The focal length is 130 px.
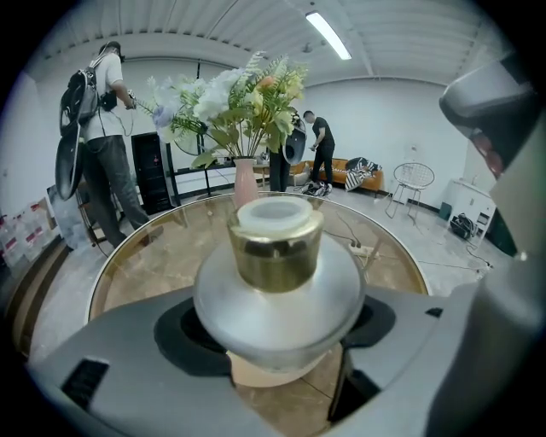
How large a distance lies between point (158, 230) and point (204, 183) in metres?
2.078

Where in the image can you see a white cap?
(275, 224)

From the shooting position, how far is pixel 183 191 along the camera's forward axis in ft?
5.929

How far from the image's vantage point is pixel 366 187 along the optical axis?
82.27 inches

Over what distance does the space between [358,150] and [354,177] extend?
34.36 inches

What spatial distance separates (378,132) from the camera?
1962 millimetres

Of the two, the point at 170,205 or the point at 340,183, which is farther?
the point at 340,183

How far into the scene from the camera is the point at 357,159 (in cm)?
225.2

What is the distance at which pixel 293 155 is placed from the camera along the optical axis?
4.604 ft

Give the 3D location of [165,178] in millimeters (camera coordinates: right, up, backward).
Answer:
(-1320, 471, -1253)

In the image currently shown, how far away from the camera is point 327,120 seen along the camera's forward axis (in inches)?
102.53

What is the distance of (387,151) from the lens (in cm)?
197.6

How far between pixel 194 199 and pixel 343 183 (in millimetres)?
2746

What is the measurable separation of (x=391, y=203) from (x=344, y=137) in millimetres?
1811

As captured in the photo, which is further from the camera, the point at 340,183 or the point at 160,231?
the point at 340,183

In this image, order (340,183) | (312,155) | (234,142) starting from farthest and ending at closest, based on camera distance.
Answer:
(312,155)
(340,183)
(234,142)

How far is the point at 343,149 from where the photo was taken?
2.630 meters

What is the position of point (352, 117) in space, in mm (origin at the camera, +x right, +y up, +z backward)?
(1754, 2255, -2186)
